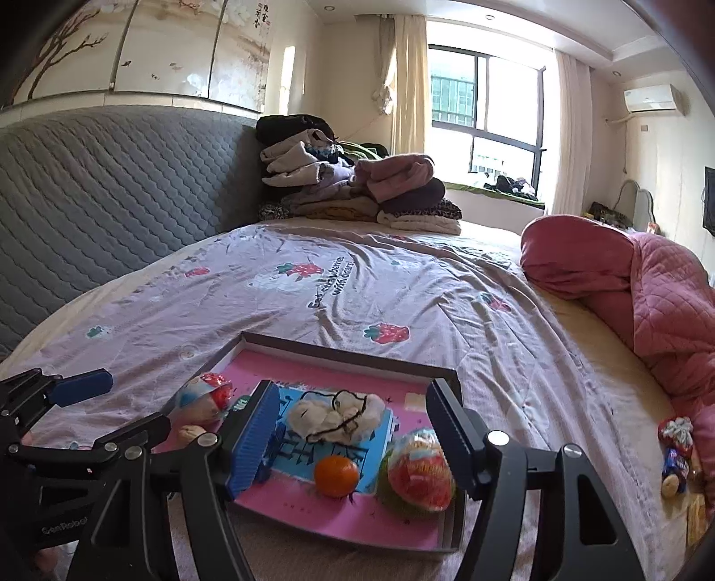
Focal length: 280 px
camera distance: point (499, 208) less than point (473, 448)? Answer yes or no.
No
Work out whether point (183, 431) or point (229, 423) is the more distant one.
Point (183, 431)
Work out which of point (547, 154) and point (225, 145) is closer to the camera.
Point (225, 145)
Guess how far point (422, 466) is from the lens. [centimetres]
17.1 centimeters
